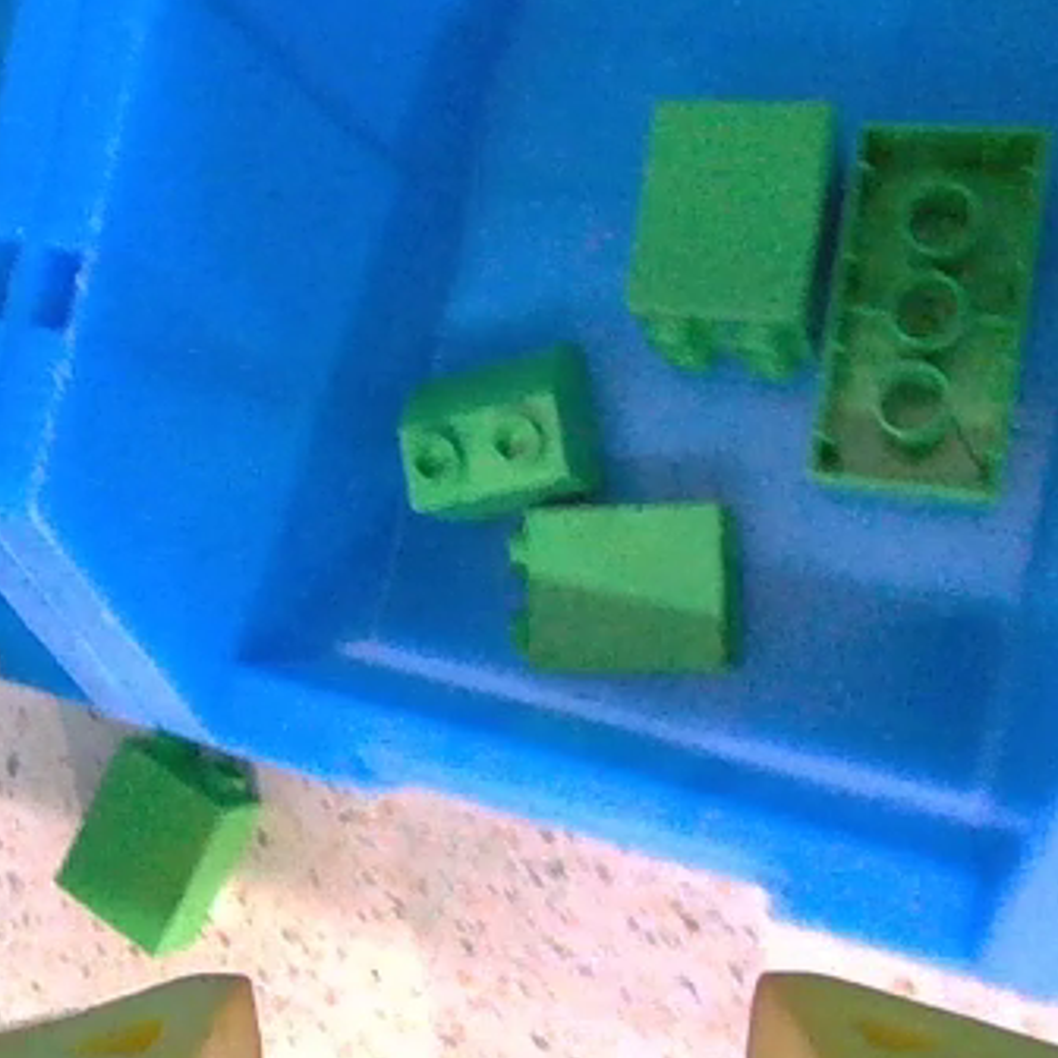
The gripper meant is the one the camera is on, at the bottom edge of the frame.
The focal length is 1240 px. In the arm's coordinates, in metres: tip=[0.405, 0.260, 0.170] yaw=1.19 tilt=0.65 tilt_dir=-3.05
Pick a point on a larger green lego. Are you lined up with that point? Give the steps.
Larger green lego: pixel (174, 810)
Where the gripper would land, going straight down: (720, 875)
Offset right in the picture: about -0.124 m
Offset up in the picture: about 0.005 m
Picture right, in the arm's axes = (cos(yaw), sin(yaw)) = (cos(1.19), sin(1.19)) = (0.372, 0.928)
Picture up, in the arm's axes = (-sin(yaw), cos(yaw)) = (-0.928, 0.372)
Move = offset right * picture right + offset up * picture up = -0.124 * (0.372, 0.928) + 0.005 * (-0.928, 0.372) = (-0.051, -0.113) m
New position = tip + move = (0.405, 0.260) + (-0.051, -0.113) = (0.354, 0.147) m
Distance to move = sqrt((-0.051)^2 + (-0.113)^2) = 0.124 m
Lined up (within 0.02 m)? 0.124 >= 0.02, so no
